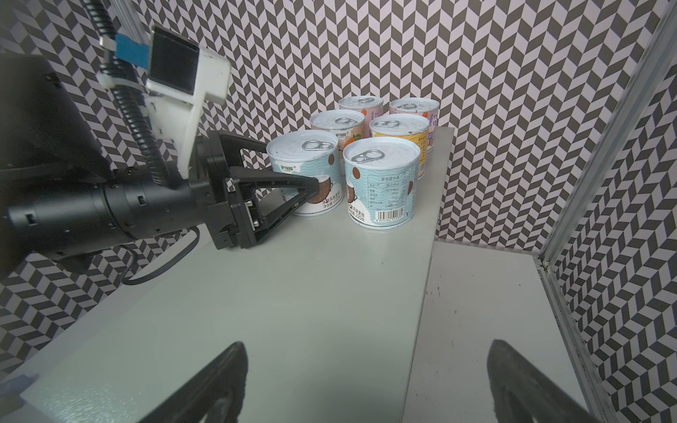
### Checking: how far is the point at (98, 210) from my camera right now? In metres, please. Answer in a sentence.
The camera is 0.173 meters from the point at (98, 210).

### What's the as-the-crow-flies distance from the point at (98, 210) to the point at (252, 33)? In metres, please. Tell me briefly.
About 0.601 meters.

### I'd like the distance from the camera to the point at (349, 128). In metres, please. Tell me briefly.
Depth: 0.300 meters.

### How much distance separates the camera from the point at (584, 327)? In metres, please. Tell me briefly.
About 0.533 meters.

